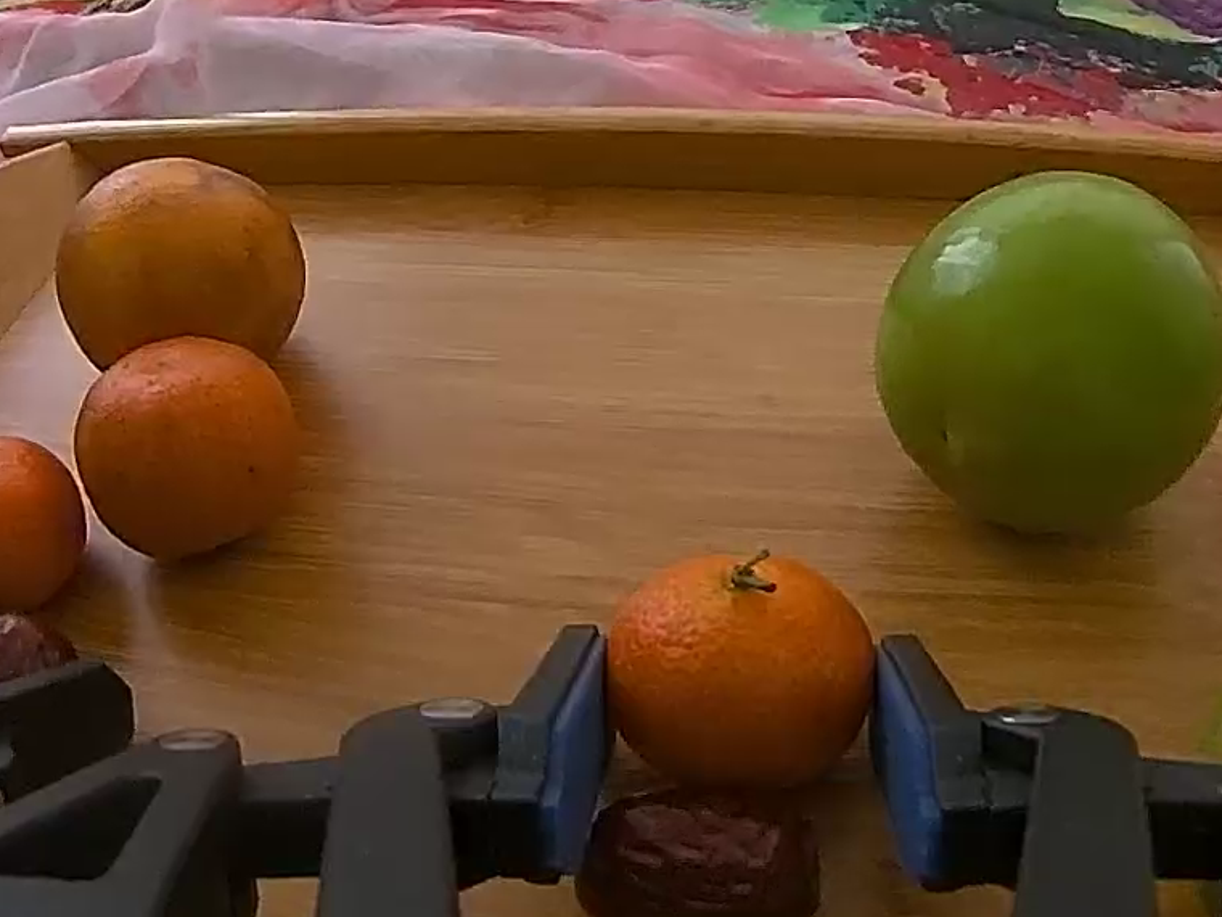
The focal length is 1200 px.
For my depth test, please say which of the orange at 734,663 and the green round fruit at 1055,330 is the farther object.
green round fruit
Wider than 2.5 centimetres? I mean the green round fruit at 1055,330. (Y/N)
Y
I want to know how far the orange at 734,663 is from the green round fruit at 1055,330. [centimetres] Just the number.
7.3
